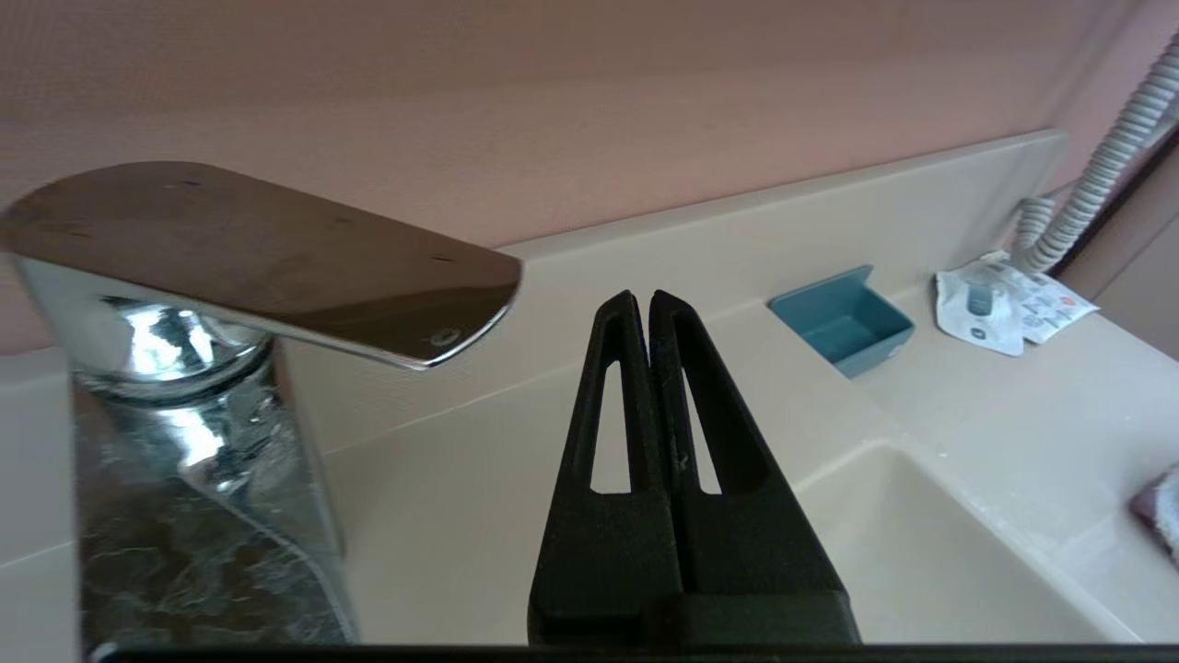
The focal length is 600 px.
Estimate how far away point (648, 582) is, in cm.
6.9
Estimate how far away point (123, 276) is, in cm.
10.8
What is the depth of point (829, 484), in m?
0.304
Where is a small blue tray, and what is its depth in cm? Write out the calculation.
Position in the image: (836, 314)
Edges: (817, 282), (877, 364)
Apparent size = sqrt((877 - 817)^2 + (364 - 282)^2) = 102 px
Real size ≈ 7.2 cm
Depth = focal length * real size / apparent size = 600 * 7.2 / 102 = 42.4 cm
